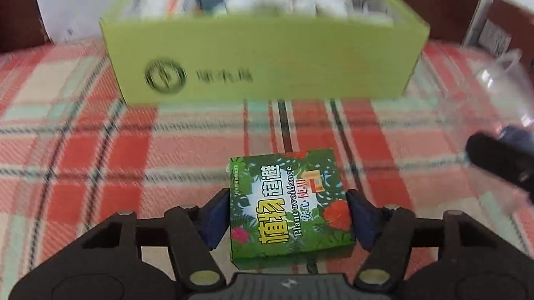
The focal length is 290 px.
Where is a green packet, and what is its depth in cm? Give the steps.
Position in the image: (289, 209)
Opposite edges: (230, 214), (346, 202)
Apparent size = √((346 - 230)² + (214 - 202)²) = 117 px
Actual size ≈ 5.4 cm
Distance from the camera = focal length × actual size / apparent size = 290 × 5.4 / 117 = 13.4 cm
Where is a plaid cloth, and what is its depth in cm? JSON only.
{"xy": [68, 156], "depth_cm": 19.0}
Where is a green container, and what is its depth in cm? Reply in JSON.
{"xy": [201, 57], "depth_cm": 21.4}
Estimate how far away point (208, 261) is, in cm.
6.7
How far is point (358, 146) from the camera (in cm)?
24.2
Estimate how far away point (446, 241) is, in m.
0.071
